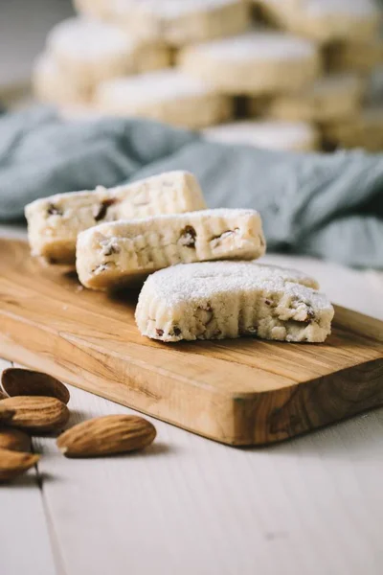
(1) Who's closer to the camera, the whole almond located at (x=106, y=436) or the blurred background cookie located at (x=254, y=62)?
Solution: whole almond
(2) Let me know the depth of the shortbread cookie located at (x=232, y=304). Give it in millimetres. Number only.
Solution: 318
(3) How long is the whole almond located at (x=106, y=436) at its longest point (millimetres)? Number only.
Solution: 22
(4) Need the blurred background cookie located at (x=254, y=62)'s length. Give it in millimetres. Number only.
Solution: 66
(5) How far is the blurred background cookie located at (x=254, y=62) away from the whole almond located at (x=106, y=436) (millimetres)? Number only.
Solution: 356
